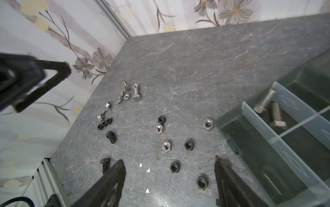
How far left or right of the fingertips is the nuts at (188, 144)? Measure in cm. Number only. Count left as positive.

-5.1

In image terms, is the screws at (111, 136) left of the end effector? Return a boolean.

True

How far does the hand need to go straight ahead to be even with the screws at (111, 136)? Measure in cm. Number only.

24.3

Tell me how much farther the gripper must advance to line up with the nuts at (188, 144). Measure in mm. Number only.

149

